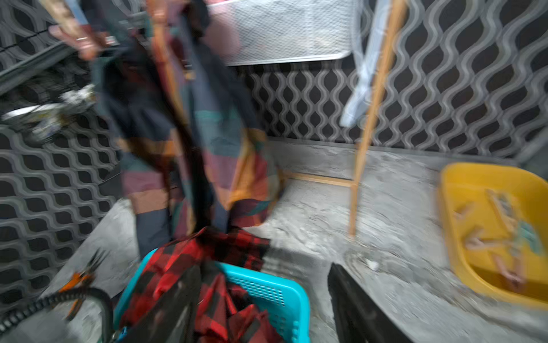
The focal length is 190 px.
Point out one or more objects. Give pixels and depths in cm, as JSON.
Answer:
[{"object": "yellow tray", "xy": [488, 232], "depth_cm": 39.2}]

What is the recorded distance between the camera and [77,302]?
0.490m

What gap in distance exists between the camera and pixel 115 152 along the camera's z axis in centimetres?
72.1

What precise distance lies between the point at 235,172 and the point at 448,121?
55.8cm

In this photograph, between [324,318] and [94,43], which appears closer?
[94,43]

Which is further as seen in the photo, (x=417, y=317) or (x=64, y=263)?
(x=64, y=263)

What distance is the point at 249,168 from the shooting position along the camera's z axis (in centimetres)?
28.5

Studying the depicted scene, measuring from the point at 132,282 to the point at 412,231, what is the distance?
59.6cm

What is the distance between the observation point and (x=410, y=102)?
483 mm

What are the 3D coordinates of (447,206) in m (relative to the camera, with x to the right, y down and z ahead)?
(0.367, 0.071, 0.389)

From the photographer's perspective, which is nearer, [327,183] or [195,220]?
[195,220]

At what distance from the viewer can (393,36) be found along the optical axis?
225 millimetres

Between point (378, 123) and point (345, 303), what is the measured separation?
58.6 centimetres

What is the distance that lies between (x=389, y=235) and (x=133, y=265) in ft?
2.131

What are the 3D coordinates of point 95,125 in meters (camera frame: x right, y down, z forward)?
(-0.587, -0.138, 0.654)

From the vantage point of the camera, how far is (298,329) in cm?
30.1

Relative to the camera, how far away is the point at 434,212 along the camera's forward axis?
439 mm

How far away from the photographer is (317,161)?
596 mm
